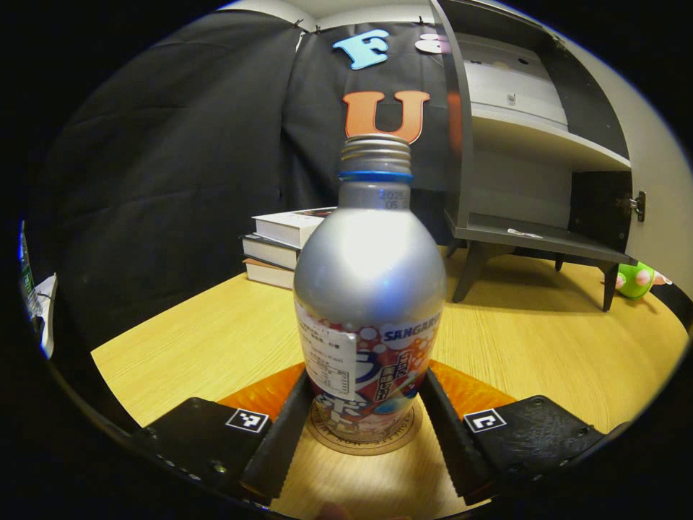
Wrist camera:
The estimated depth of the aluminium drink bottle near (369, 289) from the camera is 71 mm.
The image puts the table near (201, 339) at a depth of 230 mm.
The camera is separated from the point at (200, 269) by 673 mm.
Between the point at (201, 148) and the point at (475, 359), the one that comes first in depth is the point at (475, 359).
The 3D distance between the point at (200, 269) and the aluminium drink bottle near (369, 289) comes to 787 mm.
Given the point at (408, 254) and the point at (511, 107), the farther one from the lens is the point at (511, 107).
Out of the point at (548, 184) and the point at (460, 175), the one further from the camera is the point at (548, 184).
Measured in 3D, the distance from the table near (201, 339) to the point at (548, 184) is 747 mm.
